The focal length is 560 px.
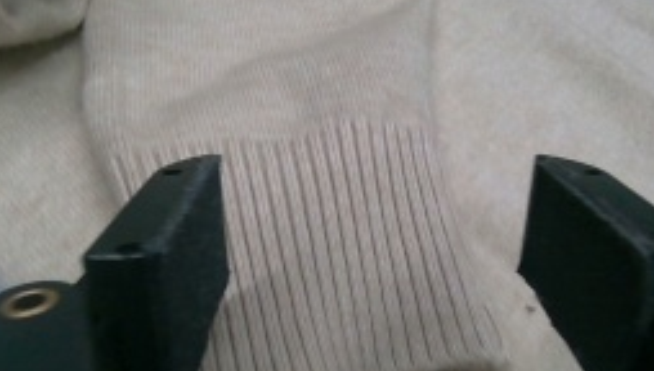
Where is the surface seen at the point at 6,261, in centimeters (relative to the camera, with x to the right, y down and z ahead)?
(-7.2, 1.7, 12.8)

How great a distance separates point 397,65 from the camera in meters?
0.176

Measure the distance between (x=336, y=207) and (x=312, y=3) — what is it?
0.085 meters

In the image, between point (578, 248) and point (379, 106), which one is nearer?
point (578, 248)

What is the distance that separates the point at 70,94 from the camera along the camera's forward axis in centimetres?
16.5

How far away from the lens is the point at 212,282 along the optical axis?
0.099 m

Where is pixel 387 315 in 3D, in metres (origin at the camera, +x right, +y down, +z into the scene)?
(0.014, 0.030, 0.125)

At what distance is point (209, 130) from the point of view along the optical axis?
154 millimetres

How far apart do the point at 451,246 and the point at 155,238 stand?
0.080 meters

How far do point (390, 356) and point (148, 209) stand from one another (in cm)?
6.3

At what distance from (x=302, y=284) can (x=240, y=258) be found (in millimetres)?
15

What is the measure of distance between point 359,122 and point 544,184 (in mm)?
64

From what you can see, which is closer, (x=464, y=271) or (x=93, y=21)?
(x=464, y=271)

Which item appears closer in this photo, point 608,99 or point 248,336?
point 248,336

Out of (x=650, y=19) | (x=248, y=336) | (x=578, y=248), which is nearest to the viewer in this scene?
(x=578, y=248)

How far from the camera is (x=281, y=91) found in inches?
6.47

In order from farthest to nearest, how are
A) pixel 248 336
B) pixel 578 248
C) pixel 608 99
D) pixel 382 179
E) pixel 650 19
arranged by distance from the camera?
pixel 650 19
pixel 608 99
pixel 382 179
pixel 248 336
pixel 578 248

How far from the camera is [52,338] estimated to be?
66 millimetres

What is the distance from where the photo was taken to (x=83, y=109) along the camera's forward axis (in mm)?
159

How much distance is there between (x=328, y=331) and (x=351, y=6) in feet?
0.387

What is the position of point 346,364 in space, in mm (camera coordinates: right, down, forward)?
(4, 39, 119)

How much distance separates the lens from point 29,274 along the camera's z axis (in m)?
0.126

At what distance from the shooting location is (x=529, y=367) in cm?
12.3
